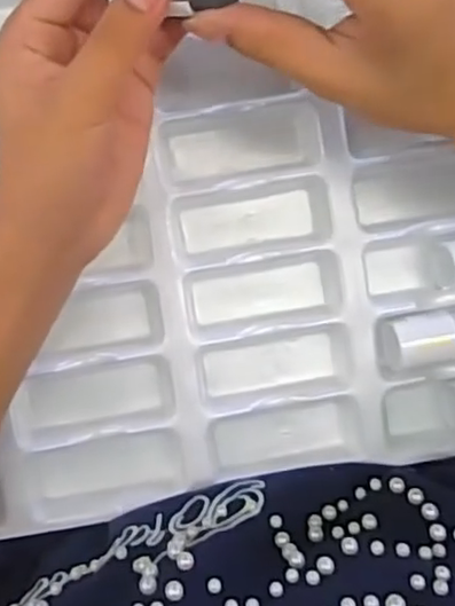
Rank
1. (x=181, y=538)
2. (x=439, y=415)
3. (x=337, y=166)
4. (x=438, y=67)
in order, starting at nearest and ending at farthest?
(x=438, y=67), (x=181, y=538), (x=337, y=166), (x=439, y=415)

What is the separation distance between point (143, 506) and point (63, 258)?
0.167 metres

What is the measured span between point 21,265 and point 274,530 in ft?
0.614

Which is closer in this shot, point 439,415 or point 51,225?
point 51,225

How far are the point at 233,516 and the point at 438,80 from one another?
233mm

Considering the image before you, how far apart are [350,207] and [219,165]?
82mm

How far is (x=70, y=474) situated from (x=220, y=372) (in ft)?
0.374

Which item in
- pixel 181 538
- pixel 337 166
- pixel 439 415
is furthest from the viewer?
pixel 439 415

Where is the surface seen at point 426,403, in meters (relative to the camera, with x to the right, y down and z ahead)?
(0.124, 0.063, 0.464)

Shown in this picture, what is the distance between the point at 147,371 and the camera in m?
0.439

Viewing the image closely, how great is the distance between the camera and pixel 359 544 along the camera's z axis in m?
0.349

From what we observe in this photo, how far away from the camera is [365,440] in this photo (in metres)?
0.438

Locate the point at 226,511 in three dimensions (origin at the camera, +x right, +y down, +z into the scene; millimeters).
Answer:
(-2, 110, 381)

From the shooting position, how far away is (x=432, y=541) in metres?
0.356

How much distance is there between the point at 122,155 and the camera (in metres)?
0.325

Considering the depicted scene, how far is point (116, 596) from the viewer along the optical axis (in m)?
0.328

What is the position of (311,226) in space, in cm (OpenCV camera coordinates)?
(5.0, -4.7, 43.7)

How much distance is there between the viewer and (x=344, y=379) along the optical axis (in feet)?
1.443

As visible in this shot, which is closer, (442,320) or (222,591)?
(222,591)

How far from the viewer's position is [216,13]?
0.927ft

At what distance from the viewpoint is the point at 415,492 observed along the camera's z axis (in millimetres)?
380

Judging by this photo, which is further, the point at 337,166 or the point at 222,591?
the point at 337,166
